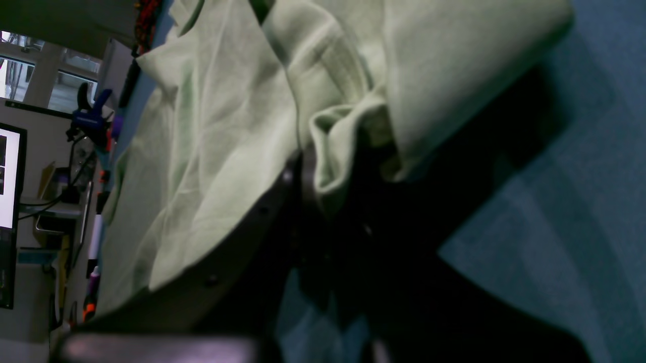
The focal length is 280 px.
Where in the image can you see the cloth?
[464,74]

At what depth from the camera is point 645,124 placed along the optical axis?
71mm

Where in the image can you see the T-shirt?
(212, 152)
